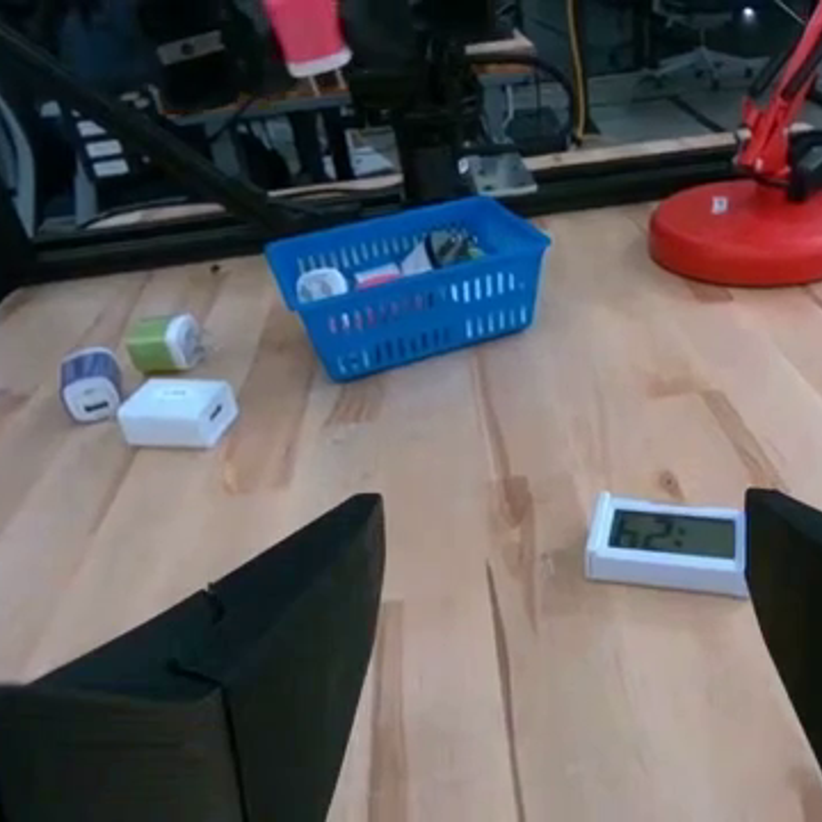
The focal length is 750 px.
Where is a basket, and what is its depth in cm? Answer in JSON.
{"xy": [425, 316], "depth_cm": 41.9}
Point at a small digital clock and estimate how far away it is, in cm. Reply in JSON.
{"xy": [667, 546], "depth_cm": 27.8}
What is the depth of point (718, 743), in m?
0.226
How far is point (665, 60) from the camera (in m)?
4.411
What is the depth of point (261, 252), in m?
0.625
